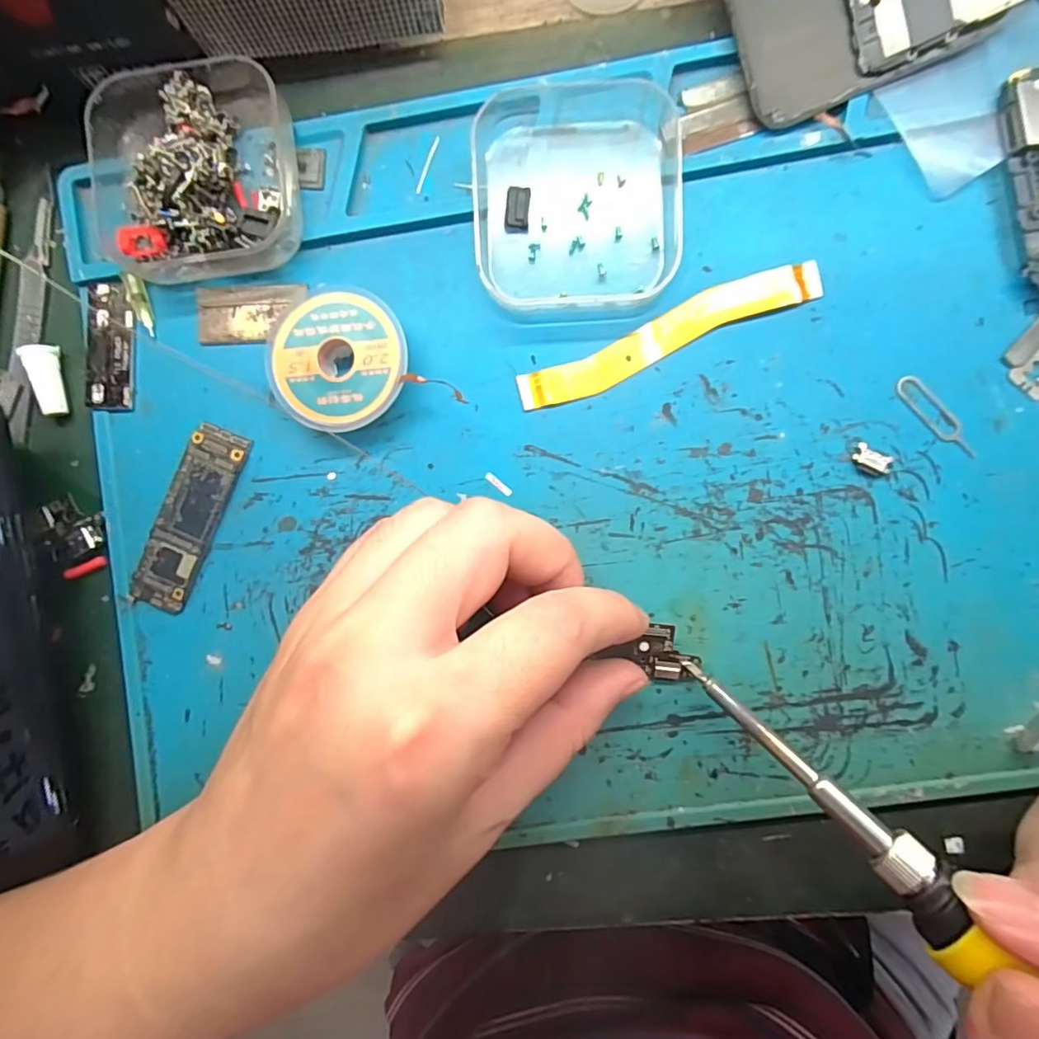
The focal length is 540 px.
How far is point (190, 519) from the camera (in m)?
0.181
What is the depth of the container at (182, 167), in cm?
17.5
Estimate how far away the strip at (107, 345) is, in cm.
18.7
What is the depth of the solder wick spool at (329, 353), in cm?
17.8
